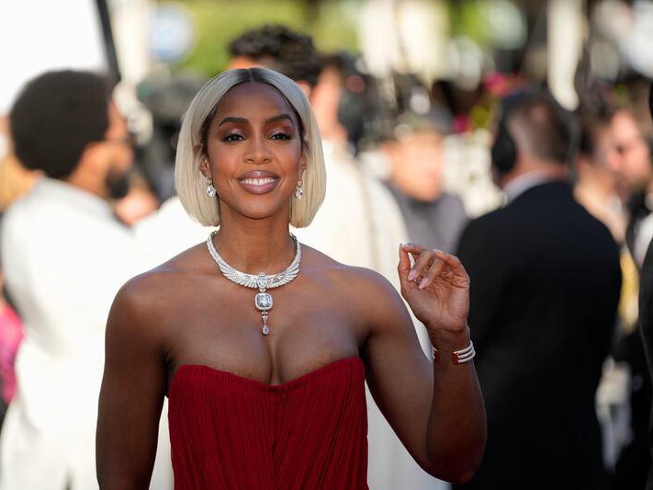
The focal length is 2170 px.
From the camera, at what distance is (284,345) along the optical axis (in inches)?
203

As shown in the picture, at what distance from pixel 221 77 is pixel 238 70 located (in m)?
0.08

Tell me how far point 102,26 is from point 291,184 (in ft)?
18.0

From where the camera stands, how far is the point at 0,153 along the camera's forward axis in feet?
45.9

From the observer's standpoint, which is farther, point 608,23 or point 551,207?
point 608,23

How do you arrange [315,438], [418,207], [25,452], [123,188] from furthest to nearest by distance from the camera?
[418,207] > [123,188] > [25,452] > [315,438]

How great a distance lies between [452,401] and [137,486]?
31.7 inches

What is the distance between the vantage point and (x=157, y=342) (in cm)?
512

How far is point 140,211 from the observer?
12483 mm

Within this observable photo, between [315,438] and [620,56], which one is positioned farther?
[620,56]

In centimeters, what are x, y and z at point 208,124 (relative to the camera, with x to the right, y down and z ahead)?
(-29, -29, 531)

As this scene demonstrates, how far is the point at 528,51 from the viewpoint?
34.6 metres

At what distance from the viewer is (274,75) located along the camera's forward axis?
17.7ft

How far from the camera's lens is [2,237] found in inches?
314

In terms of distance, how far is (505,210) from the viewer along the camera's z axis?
8.69 m

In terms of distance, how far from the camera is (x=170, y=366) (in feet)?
17.0

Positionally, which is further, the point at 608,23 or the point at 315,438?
the point at 608,23

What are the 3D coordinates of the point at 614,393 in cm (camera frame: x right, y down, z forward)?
(186, 95, 1398)

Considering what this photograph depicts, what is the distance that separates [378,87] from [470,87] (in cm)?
642

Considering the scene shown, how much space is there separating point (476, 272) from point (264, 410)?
354cm

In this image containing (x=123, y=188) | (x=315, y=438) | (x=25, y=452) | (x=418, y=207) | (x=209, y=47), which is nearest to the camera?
(x=315, y=438)

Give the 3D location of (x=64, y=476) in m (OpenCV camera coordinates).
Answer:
(-0.91, 0.80, 7.56)

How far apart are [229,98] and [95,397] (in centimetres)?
260
